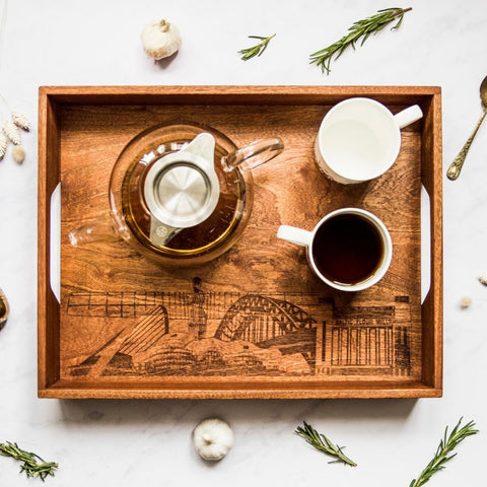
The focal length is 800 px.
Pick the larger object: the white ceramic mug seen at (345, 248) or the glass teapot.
the glass teapot
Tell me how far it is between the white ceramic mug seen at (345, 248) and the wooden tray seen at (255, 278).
approx. 9.8 cm
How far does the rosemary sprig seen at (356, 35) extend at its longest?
approx. 12.7 cm
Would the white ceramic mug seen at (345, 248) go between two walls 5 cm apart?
no
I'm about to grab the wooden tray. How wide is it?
approx. 41.7 cm
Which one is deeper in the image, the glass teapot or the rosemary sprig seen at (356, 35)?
the rosemary sprig
